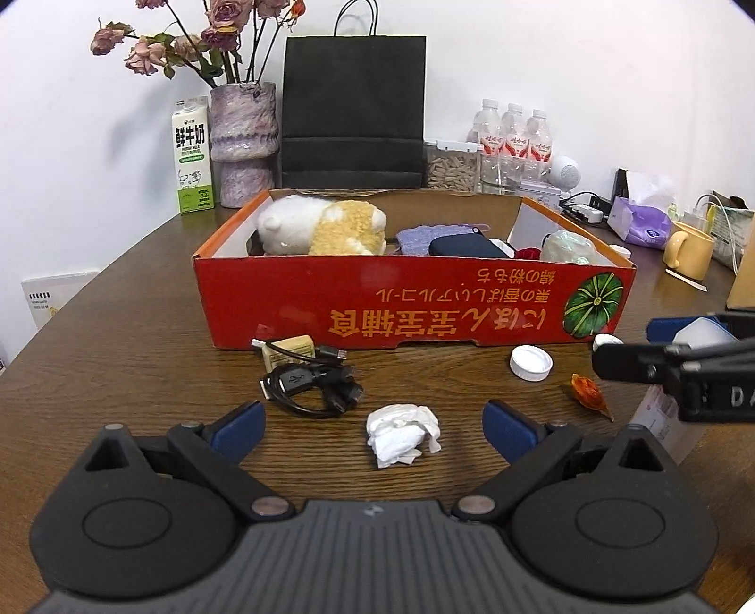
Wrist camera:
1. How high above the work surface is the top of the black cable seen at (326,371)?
Its top is 1.7 centimeters up.
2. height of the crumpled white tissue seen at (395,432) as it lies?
Its top is 2.6 centimeters up.
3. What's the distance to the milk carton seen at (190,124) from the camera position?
Close to 53.0 centimeters.
